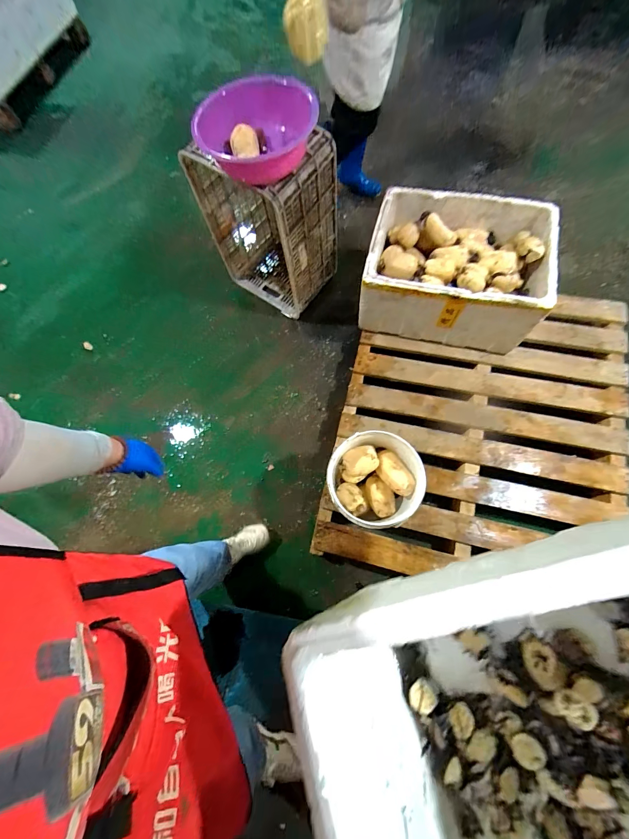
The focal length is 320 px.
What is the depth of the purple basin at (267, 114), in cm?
91.2
